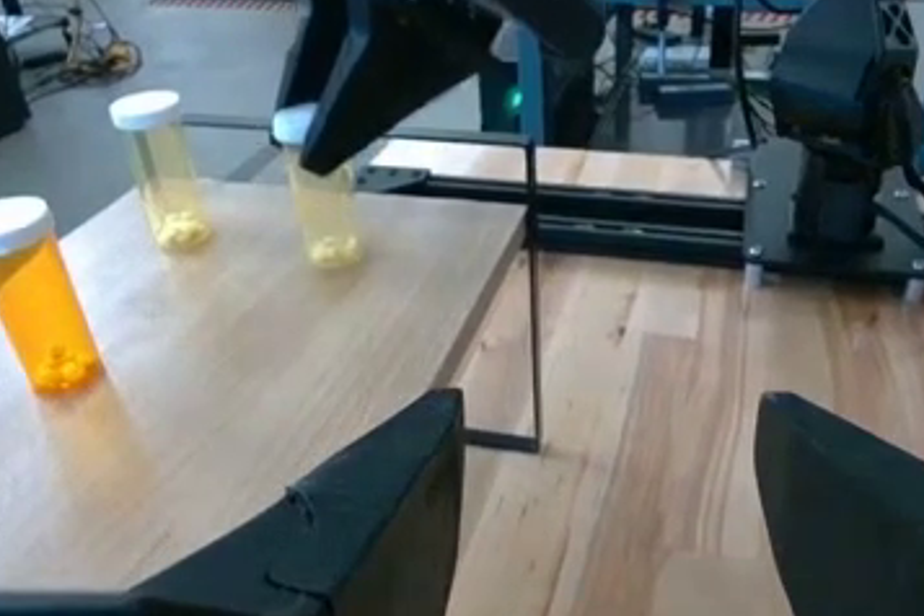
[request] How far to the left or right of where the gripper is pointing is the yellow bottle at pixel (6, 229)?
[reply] left by 17.2 centimetres
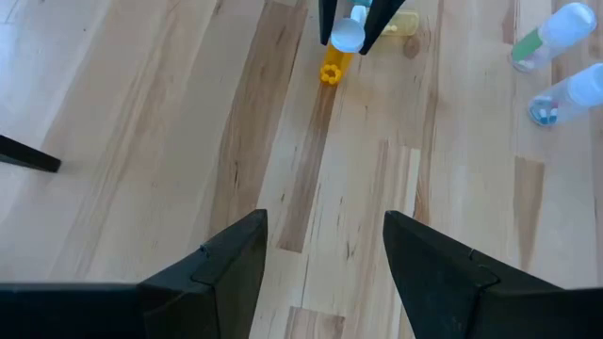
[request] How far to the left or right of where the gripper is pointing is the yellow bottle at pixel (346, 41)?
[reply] right by 2.1 centimetres
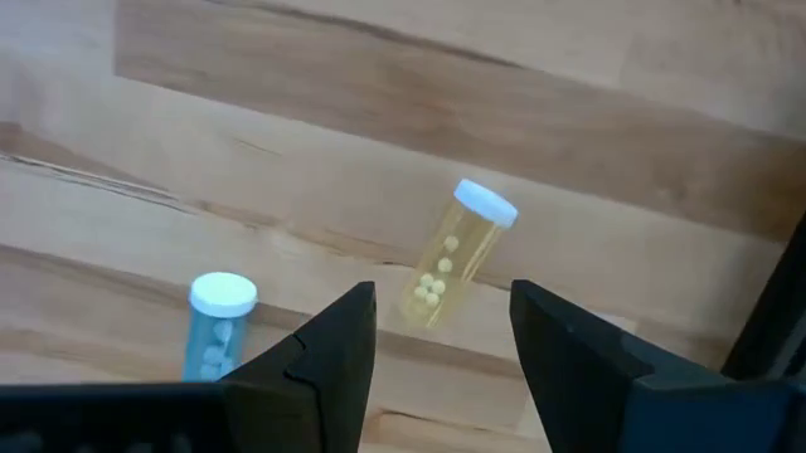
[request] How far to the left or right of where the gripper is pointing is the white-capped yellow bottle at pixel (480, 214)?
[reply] right by 2.0 centimetres
